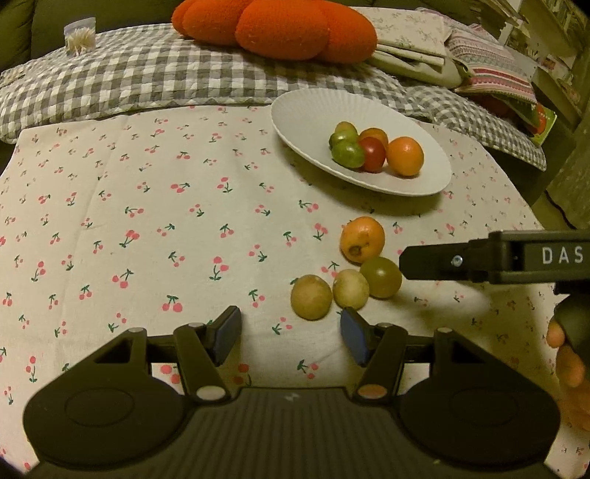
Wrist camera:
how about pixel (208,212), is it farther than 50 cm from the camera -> no
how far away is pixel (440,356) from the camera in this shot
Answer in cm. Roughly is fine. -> 7 cm
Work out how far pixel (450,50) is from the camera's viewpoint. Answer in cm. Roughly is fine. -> 50 cm
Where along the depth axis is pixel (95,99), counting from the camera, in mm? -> 259 mm
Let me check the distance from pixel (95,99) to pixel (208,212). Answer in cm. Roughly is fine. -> 26 cm
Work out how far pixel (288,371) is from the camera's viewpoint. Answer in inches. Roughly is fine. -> 6 in
